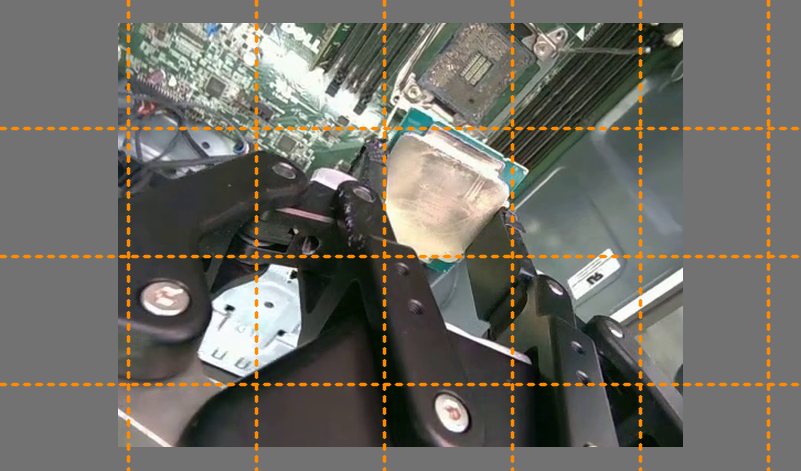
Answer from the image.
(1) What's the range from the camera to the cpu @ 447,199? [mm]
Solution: 146 mm, roughly.
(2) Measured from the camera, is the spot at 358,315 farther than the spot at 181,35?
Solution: no
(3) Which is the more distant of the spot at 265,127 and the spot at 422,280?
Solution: The spot at 265,127 is further.
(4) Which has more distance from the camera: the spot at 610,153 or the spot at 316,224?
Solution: The more distant is the spot at 610,153.
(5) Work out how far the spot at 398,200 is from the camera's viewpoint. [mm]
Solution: Roughly 146 mm.
